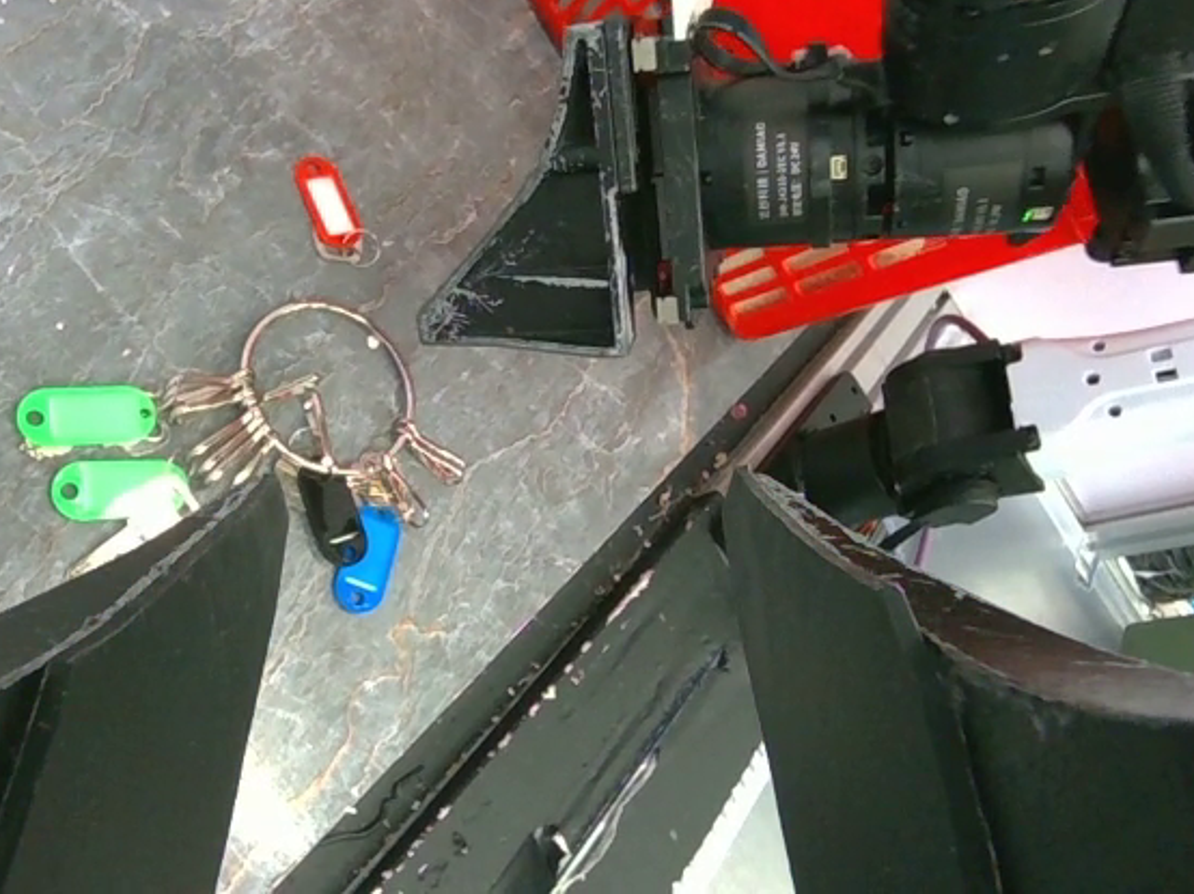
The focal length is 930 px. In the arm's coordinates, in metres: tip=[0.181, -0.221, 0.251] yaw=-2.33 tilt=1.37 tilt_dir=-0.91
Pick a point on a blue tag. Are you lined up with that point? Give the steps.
Blue tag: pixel (358, 582)
Where the gripper would land, going straight down: (124, 672)
Offset right in the image ≈ 0.086 m
Offset up in the image ≈ 0.042 m
Image right, in the arm's axes = (cos(yaw), sin(yaw)) = (cos(-2.33), sin(-2.33)) = (-0.688, -0.725)
Image up, in the arm's axes = (-sin(yaw), cos(yaw)) = (0.725, -0.688)
Move = offset right * image right + offset up * image up = 0.086 * (-0.688, -0.725) + 0.042 * (0.725, -0.688) = (-0.029, -0.091) m
Target = tip + move = (0.181, -0.221) + (-0.029, -0.091) = (0.152, -0.312) m
Distance to move = sqrt((-0.029)^2 + (-0.091)^2) = 0.096 m
Lined up (within 0.02 m)? 0.096 >= 0.02, so no
